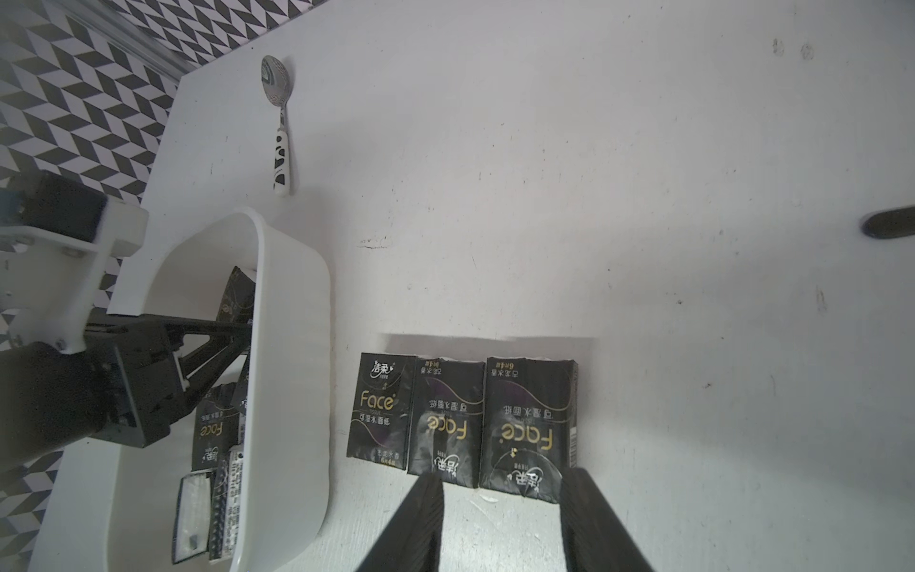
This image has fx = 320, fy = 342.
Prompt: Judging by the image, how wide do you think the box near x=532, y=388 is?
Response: I'd say 4.4 cm.

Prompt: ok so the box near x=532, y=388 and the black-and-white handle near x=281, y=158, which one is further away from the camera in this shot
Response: The black-and-white handle sits farther back.

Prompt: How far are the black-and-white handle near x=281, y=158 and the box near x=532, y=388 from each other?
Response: Roughly 32.4 cm.

